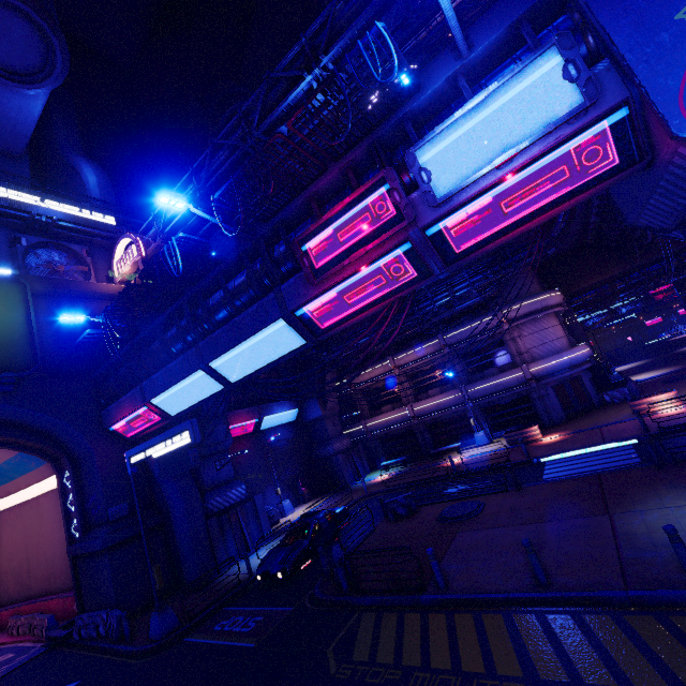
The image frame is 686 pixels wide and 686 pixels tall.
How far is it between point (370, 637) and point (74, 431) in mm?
17918

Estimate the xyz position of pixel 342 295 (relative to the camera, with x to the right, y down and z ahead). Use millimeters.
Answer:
(-17, -1516, 10898)

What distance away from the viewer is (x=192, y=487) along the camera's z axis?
1916cm

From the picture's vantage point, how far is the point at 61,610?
20688mm

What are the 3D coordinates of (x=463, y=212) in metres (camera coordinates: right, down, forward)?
(3.05, -3.29, 8.67)

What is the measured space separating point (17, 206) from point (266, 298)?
20.5 metres

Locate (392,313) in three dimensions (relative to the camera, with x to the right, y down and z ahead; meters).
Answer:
(1.56, -0.92, 10.75)

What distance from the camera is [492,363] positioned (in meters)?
27.6

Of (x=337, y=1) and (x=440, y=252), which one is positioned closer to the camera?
(x=440, y=252)

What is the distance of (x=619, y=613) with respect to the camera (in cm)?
711

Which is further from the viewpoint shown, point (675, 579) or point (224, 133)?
point (224, 133)

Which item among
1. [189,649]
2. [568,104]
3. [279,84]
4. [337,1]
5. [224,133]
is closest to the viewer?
[568,104]

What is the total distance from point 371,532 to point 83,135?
56.2 metres

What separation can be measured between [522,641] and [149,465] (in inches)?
756

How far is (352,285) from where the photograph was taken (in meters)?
10.6

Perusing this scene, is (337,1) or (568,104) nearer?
(568,104)

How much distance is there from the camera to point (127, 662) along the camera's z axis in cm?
1260

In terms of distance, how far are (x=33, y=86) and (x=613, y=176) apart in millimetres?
33132

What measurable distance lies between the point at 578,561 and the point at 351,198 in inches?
446

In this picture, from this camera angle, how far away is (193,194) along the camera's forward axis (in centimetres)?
2230

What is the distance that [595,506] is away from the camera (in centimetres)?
1136

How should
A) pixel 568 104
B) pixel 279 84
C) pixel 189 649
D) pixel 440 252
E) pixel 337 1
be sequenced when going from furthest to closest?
pixel 279 84
pixel 337 1
pixel 189 649
pixel 440 252
pixel 568 104

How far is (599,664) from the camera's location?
6195 mm
